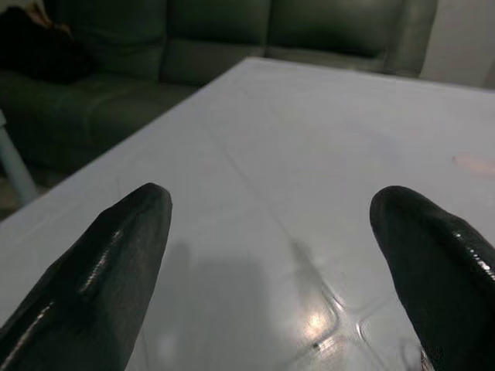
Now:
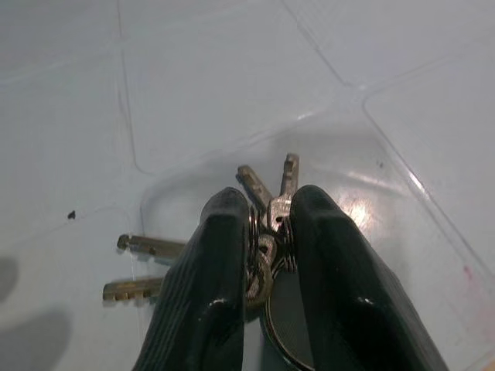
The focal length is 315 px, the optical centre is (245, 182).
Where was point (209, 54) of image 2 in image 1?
[325, 207]
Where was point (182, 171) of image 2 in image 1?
[364, 290]
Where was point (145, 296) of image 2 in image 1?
out of view
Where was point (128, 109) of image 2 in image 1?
[297, 246]
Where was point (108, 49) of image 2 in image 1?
[252, 201]
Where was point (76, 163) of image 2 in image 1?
[289, 287]
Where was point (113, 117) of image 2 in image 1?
[291, 253]
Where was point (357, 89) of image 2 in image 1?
hidden
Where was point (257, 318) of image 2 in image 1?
out of view
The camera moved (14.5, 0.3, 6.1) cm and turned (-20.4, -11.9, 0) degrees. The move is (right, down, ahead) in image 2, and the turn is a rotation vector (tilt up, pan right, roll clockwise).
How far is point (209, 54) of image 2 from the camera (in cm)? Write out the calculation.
Same point in image 1: (325, 207)
Lens distortion: small
Corrected for the turn = (325, 207) rotated by (20.4, 11.9, 0) degrees = (405, 89)
Shift in x = 405 - 209 = 196 px
Pixels from centre = 405 - 245 = 160 px
Depth = (focal length * move right - pixels from centre * move ahead) / shift = (315 * 14.5 - 160 * 6.1) / 196 = (4567.5 - 976) / 196 = 3591.5 / 196 = 18.3 cm
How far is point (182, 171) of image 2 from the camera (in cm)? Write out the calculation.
Same point in image 1: (364, 290)
Lens distortion: small
Corrected for the turn = (364, 290) rotated by (20.4, 11.9, 0) degrees = (437, 178)
Shift in x = 437 - 182 = 255 px
Pixels from centre = 437 - 245 = 192 px
Depth = (focal length * move right - pixels from centre * move ahead) / shift = (315 * 14.5 - 192 * 6.1) / 255 = (4567.5 - 1171.2) / 255 = 3396.3 / 255 = 13.3 cm
